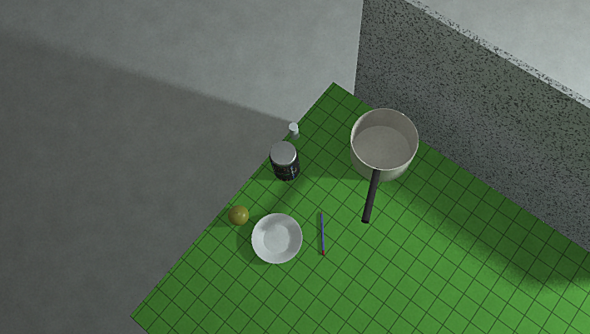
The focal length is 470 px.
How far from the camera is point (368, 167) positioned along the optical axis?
138.5 cm

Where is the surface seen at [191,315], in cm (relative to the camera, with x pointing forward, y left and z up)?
(137.1, 29.8, -42.8)

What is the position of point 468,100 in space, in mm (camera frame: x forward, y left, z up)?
(1449, -535, 205)

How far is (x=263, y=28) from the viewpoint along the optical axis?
2716 mm

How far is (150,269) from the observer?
89.85 inches

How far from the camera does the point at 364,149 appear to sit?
4.947 ft

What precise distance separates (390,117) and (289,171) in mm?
362

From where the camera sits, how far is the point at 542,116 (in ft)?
4.198

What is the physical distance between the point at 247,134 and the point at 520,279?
5.047 feet

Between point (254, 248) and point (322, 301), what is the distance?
25.0 cm

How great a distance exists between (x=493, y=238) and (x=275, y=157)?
68.7cm

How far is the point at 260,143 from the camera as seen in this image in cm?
247.1

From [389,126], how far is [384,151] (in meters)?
0.086

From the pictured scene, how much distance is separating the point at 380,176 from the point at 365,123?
7.25 inches

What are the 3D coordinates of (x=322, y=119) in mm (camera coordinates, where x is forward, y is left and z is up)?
(1558, -90, 156)

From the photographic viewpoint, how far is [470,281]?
53.20 inches

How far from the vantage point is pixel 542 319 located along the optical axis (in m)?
1.303

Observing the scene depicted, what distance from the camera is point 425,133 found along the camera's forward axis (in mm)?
1801
